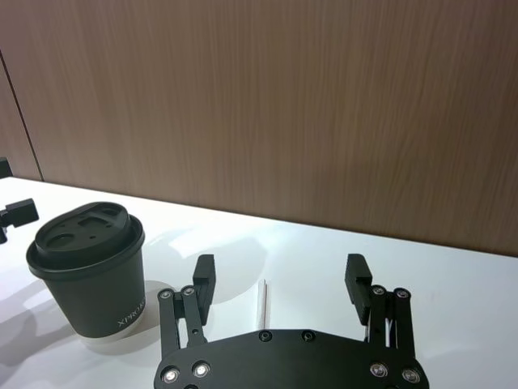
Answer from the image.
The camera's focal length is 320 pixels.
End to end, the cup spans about 11.4 centimeters.
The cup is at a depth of 23.3 centimeters.
